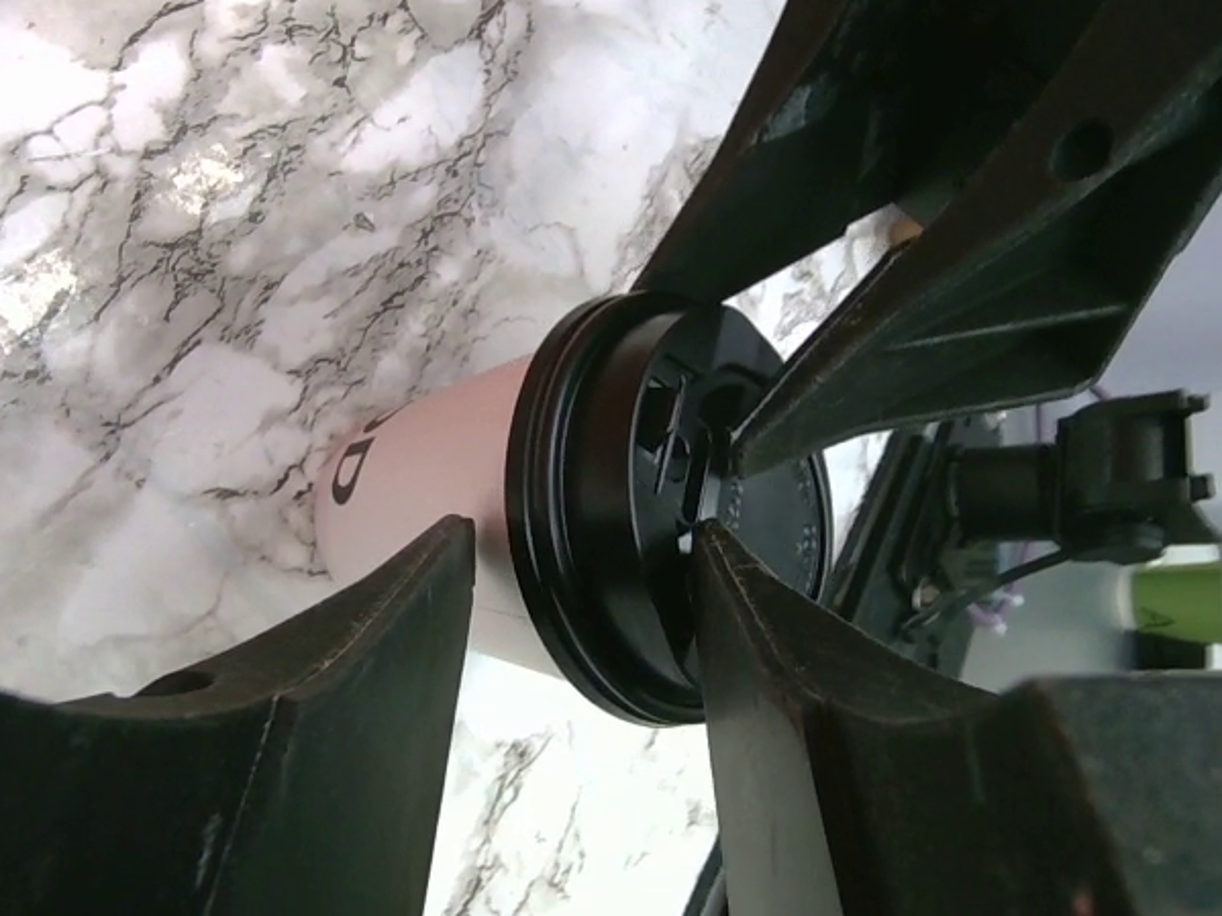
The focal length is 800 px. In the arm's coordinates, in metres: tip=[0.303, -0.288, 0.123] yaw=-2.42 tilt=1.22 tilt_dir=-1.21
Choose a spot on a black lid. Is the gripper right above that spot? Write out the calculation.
Black lid: at (637, 390)
Going straight down, the gripper lands at: (579, 536)
Error right in the picture ≈ 0.002 m
Error up in the picture ≈ 0.026 m
Picture right, in the arm's axes = (cos(yaw), sin(yaw)) = (cos(-2.42), sin(-2.42)) = (-0.751, -0.661)
Picture up, in the arm's axes = (-sin(yaw), cos(yaw)) = (0.661, -0.751)
Move = error right · picture right + error up · picture up = 0.002 · (-0.751, -0.661) + 0.026 · (0.661, -0.751) = (0.016, -0.021) m
Goal = tip + move = (0.303, -0.288) + (0.016, -0.021) = (0.319, -0.309) m
Length of the move = √(0.016² + (-0.021)²) = 0.026 m
Lined up (within 0.02 m)? 0.026 ≥ 0.02, so no
